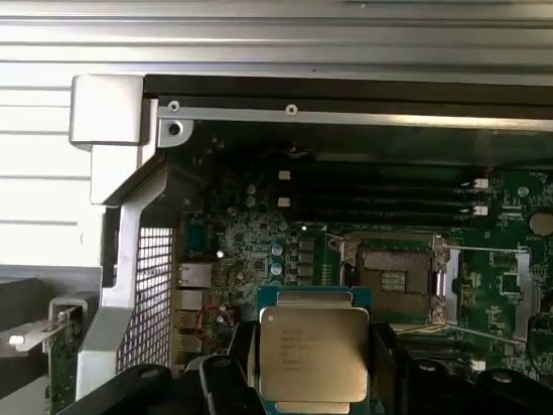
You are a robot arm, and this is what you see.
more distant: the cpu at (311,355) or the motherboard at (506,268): The motherboard.
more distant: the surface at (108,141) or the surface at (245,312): The surface at (245,312).
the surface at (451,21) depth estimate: 346 mm.
